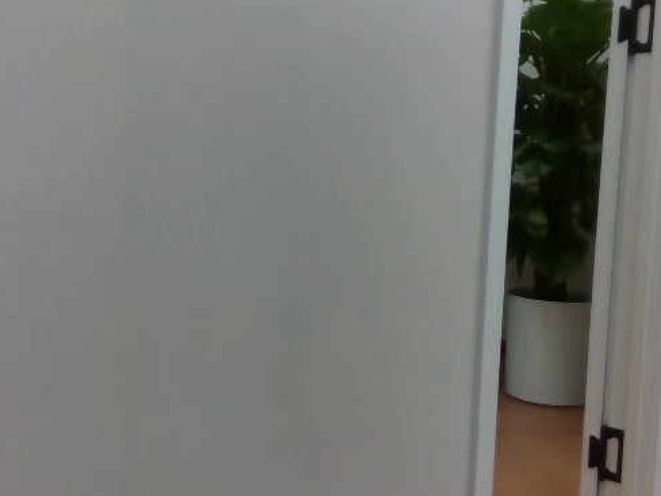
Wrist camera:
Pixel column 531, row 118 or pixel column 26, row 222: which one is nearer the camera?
pixel column 26, row 222
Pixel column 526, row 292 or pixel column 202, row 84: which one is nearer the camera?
pixel column 202, row 84
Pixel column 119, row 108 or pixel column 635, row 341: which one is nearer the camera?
pixel column 119, row 108
